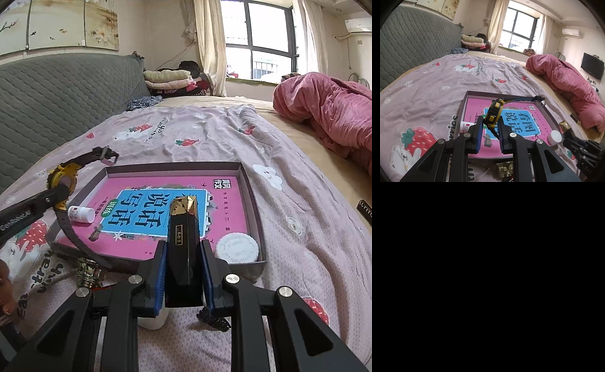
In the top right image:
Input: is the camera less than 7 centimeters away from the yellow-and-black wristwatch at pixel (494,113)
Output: no
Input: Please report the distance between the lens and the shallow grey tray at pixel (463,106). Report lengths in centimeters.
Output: 23.8 centimeters
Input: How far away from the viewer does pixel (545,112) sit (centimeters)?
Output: 29.1 centimeters
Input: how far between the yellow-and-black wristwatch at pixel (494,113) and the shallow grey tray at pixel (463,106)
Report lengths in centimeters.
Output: 15.7 centimeters
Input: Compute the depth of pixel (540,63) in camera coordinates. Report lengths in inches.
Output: 30.3 inches
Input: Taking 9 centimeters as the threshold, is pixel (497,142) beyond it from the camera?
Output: yes
